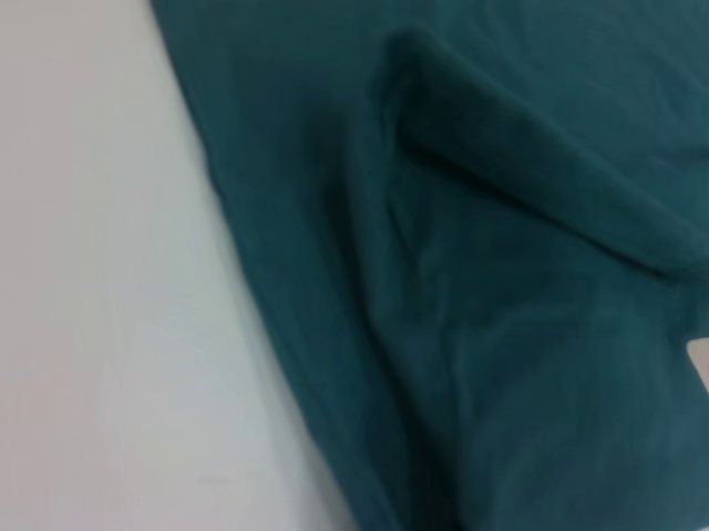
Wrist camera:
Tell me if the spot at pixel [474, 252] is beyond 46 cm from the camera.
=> no
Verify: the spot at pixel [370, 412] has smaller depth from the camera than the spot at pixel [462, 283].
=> yes
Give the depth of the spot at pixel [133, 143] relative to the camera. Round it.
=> Relative to the camera, the spot at pixel [133, 143] sits at a depth of 25 cm.
